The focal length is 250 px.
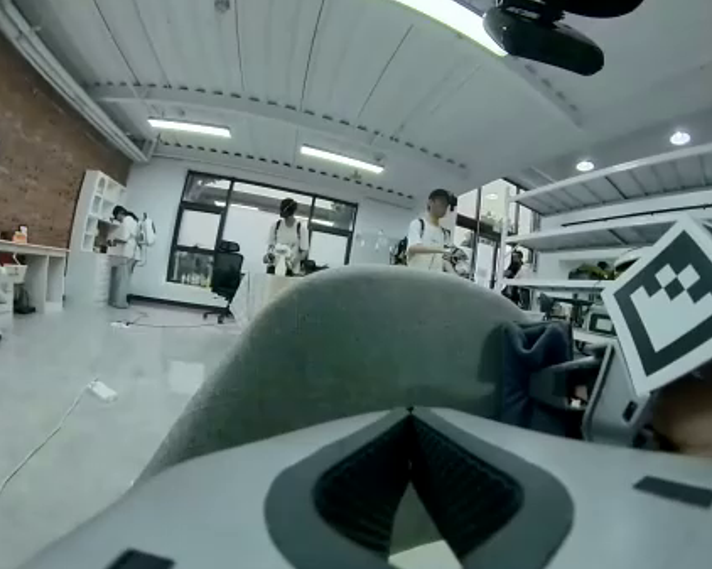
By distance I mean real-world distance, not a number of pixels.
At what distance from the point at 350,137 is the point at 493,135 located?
6.177 ft

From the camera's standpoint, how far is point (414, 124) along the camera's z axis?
9.262ft

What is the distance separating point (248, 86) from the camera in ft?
8.378

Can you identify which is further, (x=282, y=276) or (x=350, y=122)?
(x=350, y=122)

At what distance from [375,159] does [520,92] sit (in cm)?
246.0

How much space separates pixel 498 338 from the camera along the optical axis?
209 millimetres

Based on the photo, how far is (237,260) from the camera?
4195mm

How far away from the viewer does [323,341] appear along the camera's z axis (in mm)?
174

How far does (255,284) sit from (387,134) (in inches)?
102.64

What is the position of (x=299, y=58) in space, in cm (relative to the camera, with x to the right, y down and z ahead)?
(-65.7, -223.4, 205.3)

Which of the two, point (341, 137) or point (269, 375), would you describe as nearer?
point (269, 375)

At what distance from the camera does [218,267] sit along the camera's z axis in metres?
4.052

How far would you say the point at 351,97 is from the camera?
2.554 meters

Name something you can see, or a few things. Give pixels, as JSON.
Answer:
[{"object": "brick wall", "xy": [16, 134]}]

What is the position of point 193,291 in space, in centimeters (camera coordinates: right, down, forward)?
(-310.5, 13.3, 458.4)

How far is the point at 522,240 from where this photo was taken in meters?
2.010

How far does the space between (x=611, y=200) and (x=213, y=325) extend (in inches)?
194.76

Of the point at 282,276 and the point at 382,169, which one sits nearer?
the point at 282,276
